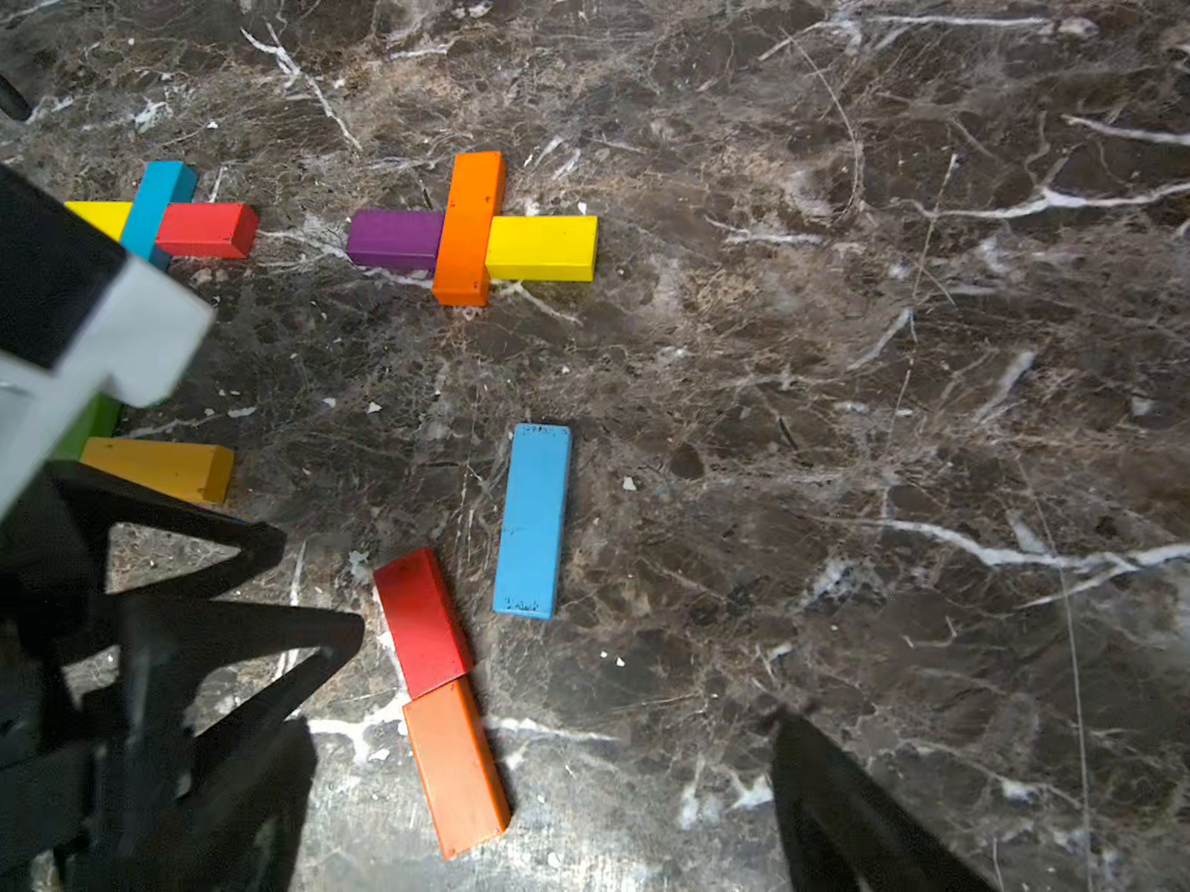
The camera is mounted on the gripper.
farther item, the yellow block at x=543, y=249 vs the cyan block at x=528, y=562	yellow block
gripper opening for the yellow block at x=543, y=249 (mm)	33
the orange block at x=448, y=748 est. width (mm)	33
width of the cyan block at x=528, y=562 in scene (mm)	29
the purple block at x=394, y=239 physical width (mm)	33
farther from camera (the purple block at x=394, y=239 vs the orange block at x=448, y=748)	purple block
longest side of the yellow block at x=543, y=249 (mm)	61
